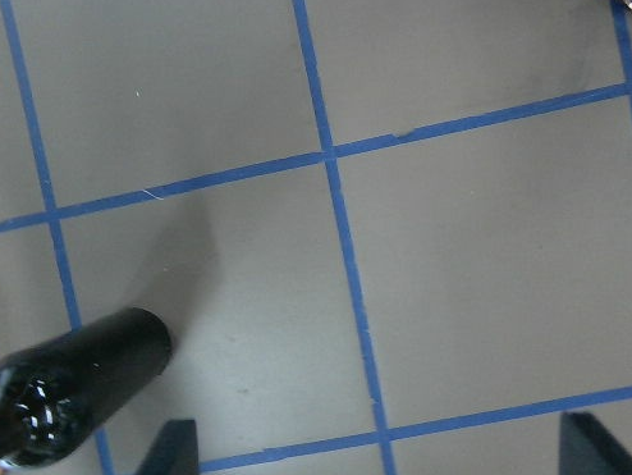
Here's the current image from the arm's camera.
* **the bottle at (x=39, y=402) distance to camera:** 335 millimeters.
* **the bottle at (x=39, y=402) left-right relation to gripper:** Left.
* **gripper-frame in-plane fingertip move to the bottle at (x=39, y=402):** Left by 177 millimeters, then down by 70 millimeters.
